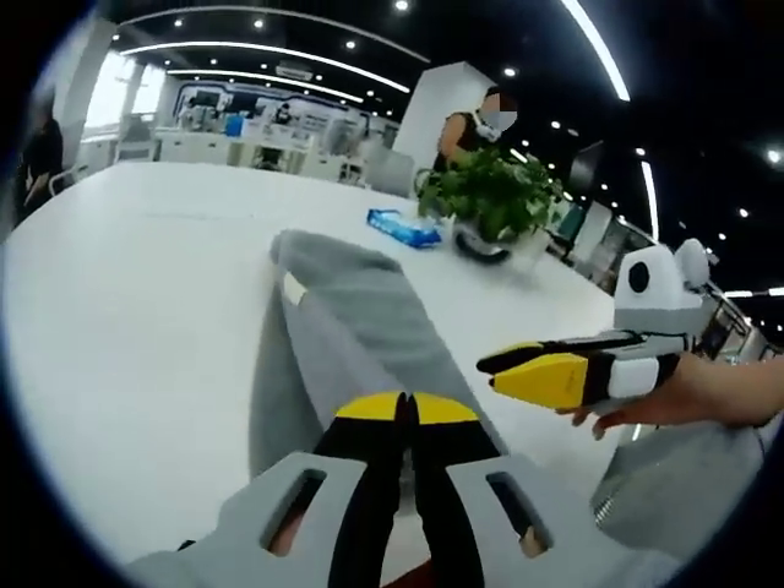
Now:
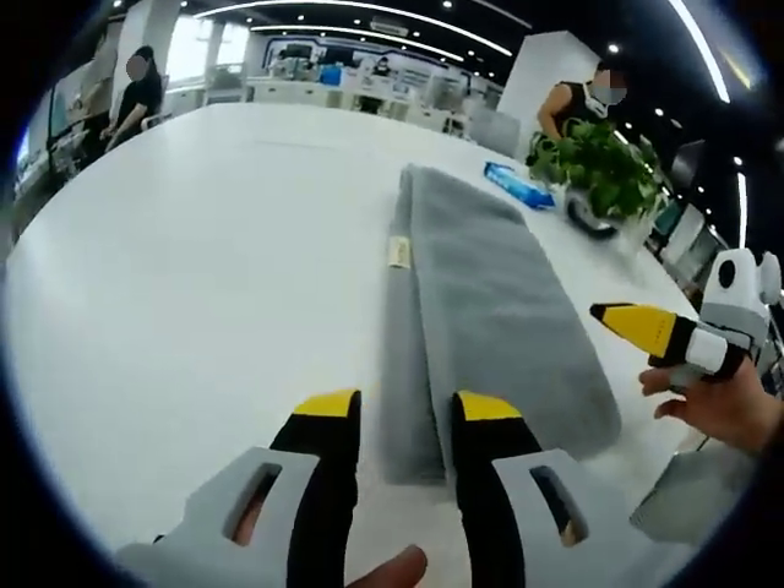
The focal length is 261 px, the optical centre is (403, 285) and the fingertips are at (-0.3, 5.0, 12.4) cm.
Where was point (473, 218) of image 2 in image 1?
[343, 273]
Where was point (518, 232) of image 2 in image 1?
[390, 280]
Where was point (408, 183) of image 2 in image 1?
[277, 249]
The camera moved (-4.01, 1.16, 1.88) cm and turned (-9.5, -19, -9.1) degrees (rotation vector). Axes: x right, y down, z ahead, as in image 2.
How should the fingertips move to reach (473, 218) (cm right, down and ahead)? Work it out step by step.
In image 1: (343, 273)
Lens distortion: too large to triangulate
Depth ≈ 26.8 cm
Right of the camera ≈ 7.6 cm
Down from the camera ≈ -7.2 cm
From the fingertips = (right, down, depth) − fingertips = (7.6, -7.2, 26.8) − (-0.3, 5.0, 12.4) = (7.9, -12.2, 14.4) cm
Between the fingers? no
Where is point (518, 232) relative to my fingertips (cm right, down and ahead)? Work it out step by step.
In image 1: (390, 280)
Lens distortion: too large to triangulate
Depth ≈ 28.9 cm
Right of the camera ≈ 14.0 cm
Down from the camera ≈ -6.4 cm
From the fingertips = (right, down, depth) − fingertips = (14.0, -6.4, 28.9) − (-0.3, 5.0, 12.4) = (14.3, -11.4, 16.5) cm
Between the fingers? no
